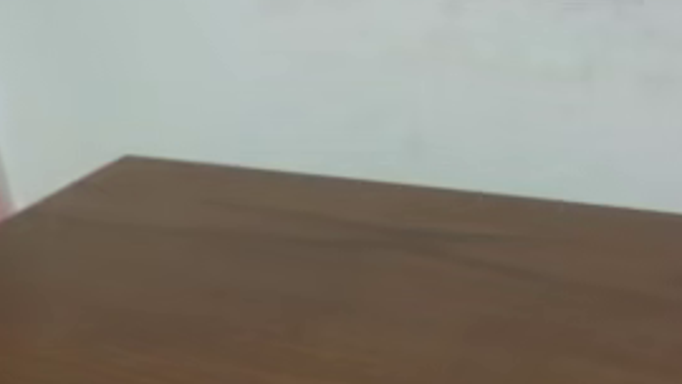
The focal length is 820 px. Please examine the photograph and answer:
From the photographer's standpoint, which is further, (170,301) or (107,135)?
(107,135)

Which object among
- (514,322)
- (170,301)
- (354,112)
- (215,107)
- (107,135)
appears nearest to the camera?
(514,322)

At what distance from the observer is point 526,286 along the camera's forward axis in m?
0.505

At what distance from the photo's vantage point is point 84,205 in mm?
685

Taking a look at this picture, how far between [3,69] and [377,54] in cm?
40.8

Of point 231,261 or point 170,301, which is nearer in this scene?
point 170,301

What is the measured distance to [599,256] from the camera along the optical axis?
1.764 feet

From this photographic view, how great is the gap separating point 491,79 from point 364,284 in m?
0.214

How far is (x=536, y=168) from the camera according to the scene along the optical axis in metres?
0.652

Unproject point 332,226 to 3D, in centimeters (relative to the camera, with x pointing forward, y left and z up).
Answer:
(61.3, 0.5, -2.7)

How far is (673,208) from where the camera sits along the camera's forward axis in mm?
614

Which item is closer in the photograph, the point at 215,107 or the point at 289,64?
the point at 289,64

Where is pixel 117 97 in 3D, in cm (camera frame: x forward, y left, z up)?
(81.5, 21.0, 8.7)

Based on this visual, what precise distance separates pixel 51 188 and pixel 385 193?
0.413 m

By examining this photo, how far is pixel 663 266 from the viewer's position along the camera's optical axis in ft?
1.692

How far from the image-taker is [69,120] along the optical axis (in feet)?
2.800

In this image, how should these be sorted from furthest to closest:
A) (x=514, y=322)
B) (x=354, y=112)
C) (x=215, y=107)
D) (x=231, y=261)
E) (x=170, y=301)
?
(x=215, y=107), (x=354, y=112), (x=231, y=261), (x=170, y=301), (x=514, y=322)

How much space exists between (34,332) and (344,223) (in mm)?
228

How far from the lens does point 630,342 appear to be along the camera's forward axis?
0.438m

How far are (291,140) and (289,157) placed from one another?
0.057 ft

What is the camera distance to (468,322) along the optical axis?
1.549 feet

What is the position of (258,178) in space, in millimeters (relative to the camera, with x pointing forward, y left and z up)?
(714, 68, 10)

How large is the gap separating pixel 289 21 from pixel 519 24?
0.194 metres
